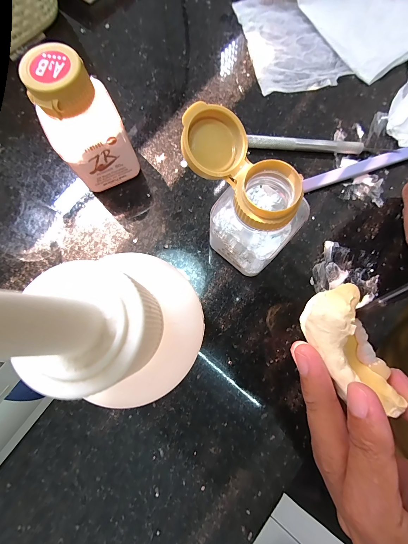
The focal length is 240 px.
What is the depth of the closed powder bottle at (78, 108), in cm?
14.6
